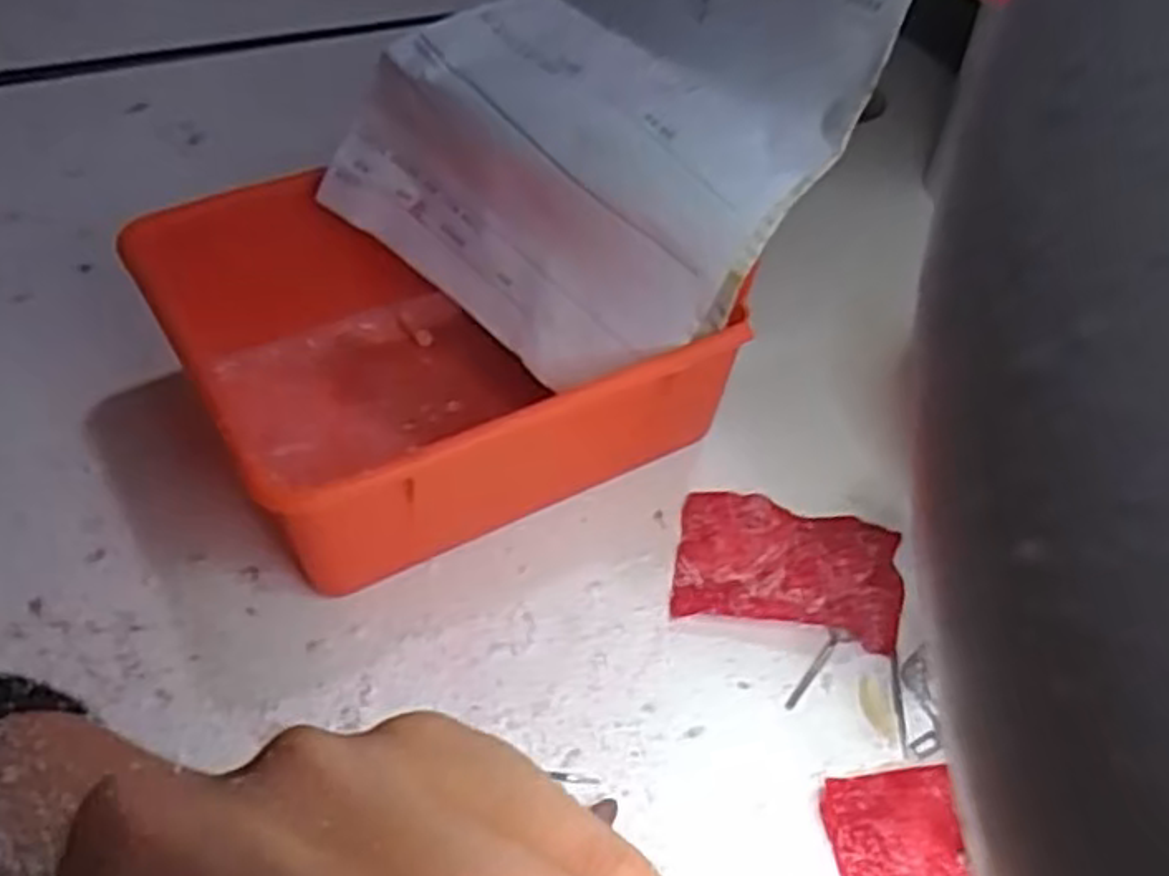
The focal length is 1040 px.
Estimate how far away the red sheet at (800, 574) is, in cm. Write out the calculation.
Endpoints: (675, 549), (904, 590)
True size ≈ 8.0 cm
Size in pixels = sqrt((904 - 675)^2 + (590 - 549)^2) = 233 px
Distance from the camera = focal length * true size / size in pixels = 1040 * 8.0 / 233 = 35.7 cm
